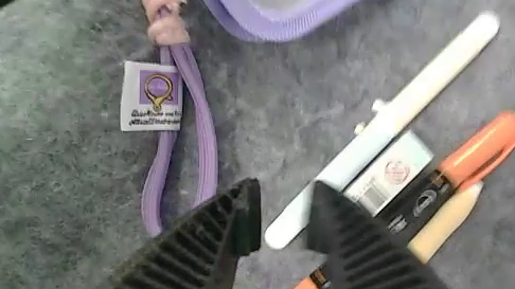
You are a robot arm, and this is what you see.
dist the white pen near column 400, row 111 to the orange marker near column 406, row 216?
4.5 cm
